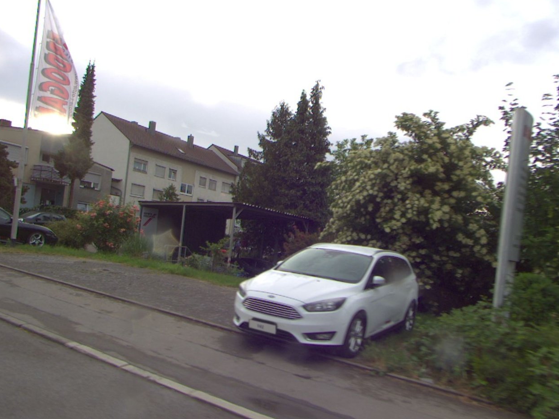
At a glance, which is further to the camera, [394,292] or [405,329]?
[405,329]

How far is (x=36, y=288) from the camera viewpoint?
8399 mm

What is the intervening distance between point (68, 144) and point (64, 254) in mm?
25776

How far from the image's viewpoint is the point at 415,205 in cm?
1071

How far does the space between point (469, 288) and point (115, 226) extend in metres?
13.1

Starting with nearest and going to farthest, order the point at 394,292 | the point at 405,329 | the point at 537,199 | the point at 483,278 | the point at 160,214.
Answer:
the point at 394,292 < the point at 405,329 < the point at 537,199 < the point at 483,278 < the point at 160,214

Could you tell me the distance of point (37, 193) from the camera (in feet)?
120

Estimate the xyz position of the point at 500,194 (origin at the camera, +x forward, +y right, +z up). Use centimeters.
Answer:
(1123, 567, 36)

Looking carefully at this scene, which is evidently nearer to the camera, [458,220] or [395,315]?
[395,315]

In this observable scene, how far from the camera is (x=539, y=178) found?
339 inches

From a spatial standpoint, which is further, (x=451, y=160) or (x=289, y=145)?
(x=289, y=145)

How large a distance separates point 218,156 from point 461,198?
5648 centimetres

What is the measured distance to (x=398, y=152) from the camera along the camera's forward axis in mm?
10949

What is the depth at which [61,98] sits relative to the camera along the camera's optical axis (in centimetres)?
1491

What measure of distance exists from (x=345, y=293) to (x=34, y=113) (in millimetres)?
12779

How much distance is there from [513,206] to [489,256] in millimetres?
4608

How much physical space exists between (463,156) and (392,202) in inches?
79.1

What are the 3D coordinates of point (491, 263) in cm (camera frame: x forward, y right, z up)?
(1008, 492, -120)

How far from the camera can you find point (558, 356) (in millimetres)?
4612

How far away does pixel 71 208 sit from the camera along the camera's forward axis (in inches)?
1324

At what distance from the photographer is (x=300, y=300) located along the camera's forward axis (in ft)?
17.9

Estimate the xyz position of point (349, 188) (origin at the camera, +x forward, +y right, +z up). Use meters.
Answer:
(12.41, 1.96, 0.55)

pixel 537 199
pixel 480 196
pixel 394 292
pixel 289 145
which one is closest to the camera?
pixel 394 292
